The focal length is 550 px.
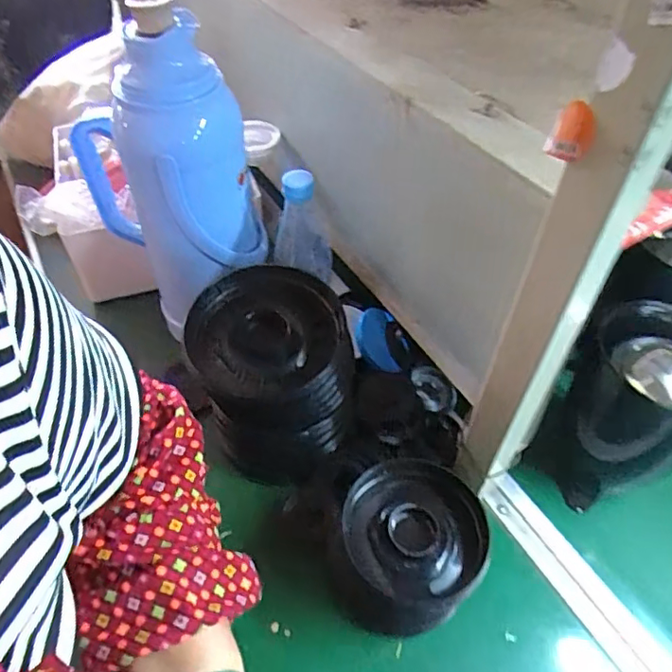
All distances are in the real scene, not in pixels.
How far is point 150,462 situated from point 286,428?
0.553 ft

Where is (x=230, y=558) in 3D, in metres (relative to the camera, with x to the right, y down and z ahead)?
(-0.071, 0.151, 0.371)

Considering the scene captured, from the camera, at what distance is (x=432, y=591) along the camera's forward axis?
44.4cm

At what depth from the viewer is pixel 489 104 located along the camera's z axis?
0.462m

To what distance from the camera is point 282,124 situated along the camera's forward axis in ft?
2.637

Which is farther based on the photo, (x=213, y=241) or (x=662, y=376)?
(x=213, y=241)

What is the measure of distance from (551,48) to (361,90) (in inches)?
8.11

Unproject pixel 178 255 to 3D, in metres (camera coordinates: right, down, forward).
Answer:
(-0.175, -0.090, 0.609)

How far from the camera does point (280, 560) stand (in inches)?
20.58

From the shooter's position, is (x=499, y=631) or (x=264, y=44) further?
(x=264, y=44)

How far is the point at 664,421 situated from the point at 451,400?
0.219 meters

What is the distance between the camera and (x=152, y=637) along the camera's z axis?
1.063 feet

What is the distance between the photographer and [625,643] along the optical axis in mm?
497

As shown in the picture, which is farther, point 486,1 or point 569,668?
point 486,1

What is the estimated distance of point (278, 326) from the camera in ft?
1.659

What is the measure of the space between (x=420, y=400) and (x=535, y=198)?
0.314 meters

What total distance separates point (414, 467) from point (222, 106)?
0.387 meters

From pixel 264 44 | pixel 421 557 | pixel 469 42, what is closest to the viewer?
pixel 421 557

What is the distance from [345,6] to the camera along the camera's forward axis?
62.9 cm

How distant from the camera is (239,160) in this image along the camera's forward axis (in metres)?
0.566

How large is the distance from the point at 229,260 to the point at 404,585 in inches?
14.52

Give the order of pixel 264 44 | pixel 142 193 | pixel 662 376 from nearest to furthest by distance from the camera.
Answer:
pixel 662 376 → pixel 142 193 → pixel 264 44

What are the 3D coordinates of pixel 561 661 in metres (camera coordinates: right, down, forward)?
(0.195, 0.281, 0.474)
